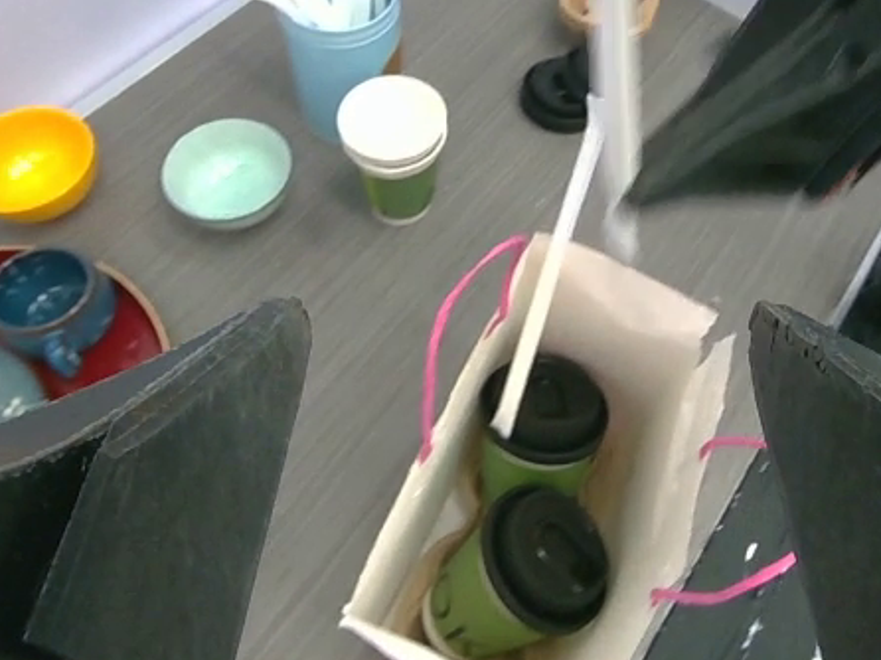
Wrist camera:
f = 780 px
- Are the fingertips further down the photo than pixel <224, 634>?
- no
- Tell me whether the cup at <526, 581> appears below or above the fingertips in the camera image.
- below
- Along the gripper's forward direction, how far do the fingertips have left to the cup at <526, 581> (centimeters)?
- 3.9 cm
